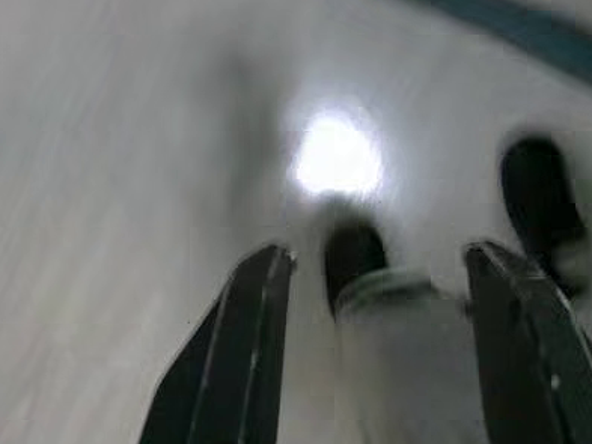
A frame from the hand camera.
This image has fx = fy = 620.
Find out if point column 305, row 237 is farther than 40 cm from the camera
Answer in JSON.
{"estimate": true}
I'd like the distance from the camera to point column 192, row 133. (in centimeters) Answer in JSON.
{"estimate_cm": 67.9}
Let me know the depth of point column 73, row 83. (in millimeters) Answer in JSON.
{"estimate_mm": 682}
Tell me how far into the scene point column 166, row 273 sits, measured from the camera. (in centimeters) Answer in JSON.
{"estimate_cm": 69.3}
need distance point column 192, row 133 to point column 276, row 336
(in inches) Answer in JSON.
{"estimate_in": 24.1}
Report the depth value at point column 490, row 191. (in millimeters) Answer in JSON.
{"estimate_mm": 672}
